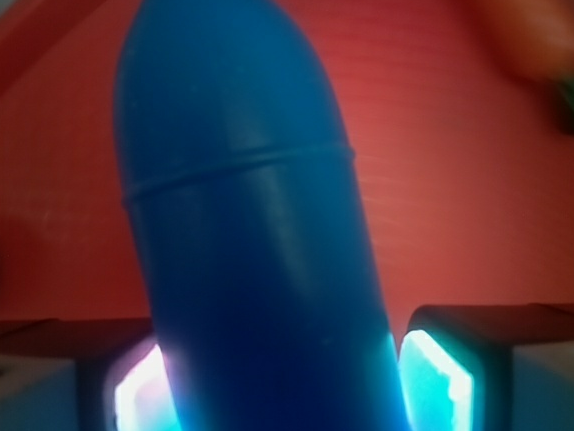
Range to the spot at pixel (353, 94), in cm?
13.1
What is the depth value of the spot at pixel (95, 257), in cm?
12.5
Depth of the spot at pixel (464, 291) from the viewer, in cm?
13.9
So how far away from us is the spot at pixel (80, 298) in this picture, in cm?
12.5
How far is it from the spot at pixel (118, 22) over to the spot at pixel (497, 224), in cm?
17.6
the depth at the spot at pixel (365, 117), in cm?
13.2
